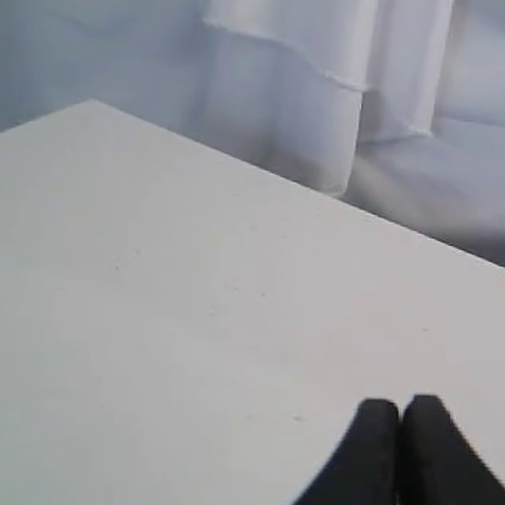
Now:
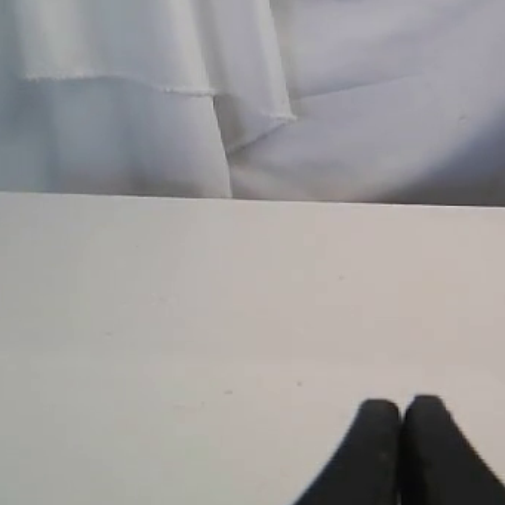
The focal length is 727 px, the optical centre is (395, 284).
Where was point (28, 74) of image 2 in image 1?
[208, 18]
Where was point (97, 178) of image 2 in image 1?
[233, 127]
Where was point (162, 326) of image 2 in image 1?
[255, 323]
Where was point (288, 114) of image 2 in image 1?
[426, 131]
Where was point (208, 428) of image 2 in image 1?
[269, 447]
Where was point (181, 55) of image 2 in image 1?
[350, 49]
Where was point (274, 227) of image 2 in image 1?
[380, 250]
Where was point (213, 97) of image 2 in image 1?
[364, 93]
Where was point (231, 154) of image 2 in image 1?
[360, 145]
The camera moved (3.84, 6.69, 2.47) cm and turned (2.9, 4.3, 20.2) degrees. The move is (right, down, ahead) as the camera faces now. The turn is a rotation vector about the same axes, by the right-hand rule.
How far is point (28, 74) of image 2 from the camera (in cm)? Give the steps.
Match in image 1: (208, 18)
Lens distortion: too large to triangulate
Estimated depth ≈ 77.5 cm
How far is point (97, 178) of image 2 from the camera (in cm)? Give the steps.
Match in image 1: (233, 127)
Lens distortion: small
Corrected for the turn = (233, 127) rotated by (-2.9, -4.3, -20.2) degrees = (138, 237)
Parallax in y = 237 − 178 = 59 px
Pixels from centre = 237 − 284 = -47 px
Depth = (focal length × move down − pixels from centre × move ahead) ÷ parallax = (727 × 6.69 − (-47) × 2.47) ÷ 59 = (4863.63 − (-116.09)) ÷ 59 = 4979.72 ÷ 59 = 84.4 cm
